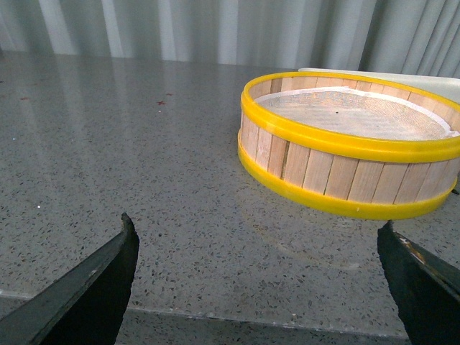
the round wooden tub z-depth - 212 mm.
